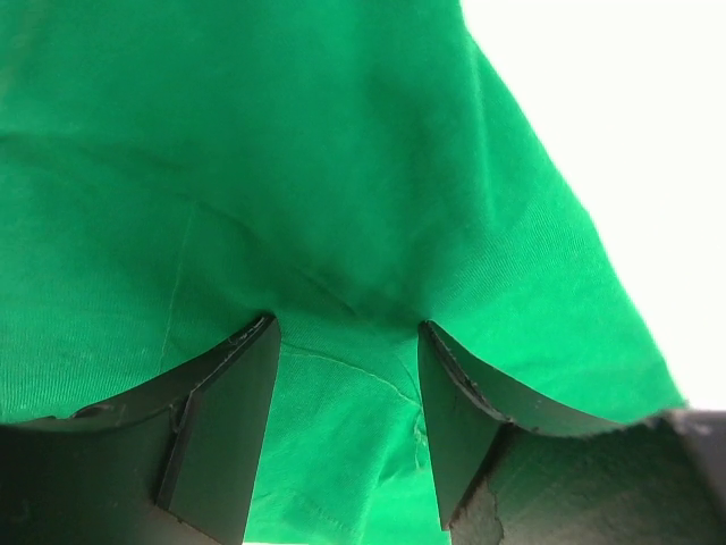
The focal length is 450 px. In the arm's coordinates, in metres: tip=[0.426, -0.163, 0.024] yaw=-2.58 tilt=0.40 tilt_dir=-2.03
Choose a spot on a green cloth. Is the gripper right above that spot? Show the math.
Green cloth: pixel (323, 164)
Where the gripper would land: (345, 328)
Error right in the picture: about -0.002 m
Error up in the picture: about 0.057 m
Picture right, in the arm's axes = (cos(yaw), sin(yaw)) = (cos(-2.58), sin(-2.58)) = (-0.846, -0.533)
Picture up, in the arm's axes = (-sin(yaw), cos(yaw)) = (0.533, -0.846)
Move = error right * picture right + error up * picture up = -0.002 * (-0.846, -0.533) + 0.057 * (0.533, -0.846) = (0.032, -0.047) m
Goal = tip + move = (0.426, -0.163) + (0.032, -0.047) = (0.458, -0.210) m
Length of the move = sqrt(0.032^2 + (-0.047)^2) = 0.057 m
Lined up (within 0.02 m)? 0.057 >= 0.02, so no
